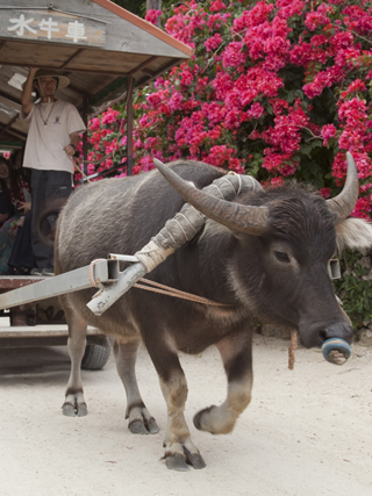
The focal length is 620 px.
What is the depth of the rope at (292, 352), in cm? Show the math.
Edge pixels: (294, 330), (290, 369)
Physical size ≈ 20.8 cm
Size in pixels = sqrt((294 - 290)^2 + (369 - 330)^2) = 39 px
Depth = focal length * physical size / size in pixels = 620 * 20.8 / 39 = 330.7 cm
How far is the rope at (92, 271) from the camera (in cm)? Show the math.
Edge pixels: (97, 258), (97, 287)
Physical size ≈ 13.2 cm
Size in pixels = 287 - 258 = 29 px
Depth = focal length * physical size / size in pixels = 620 * 13.2 / 29 = 282.2 cm
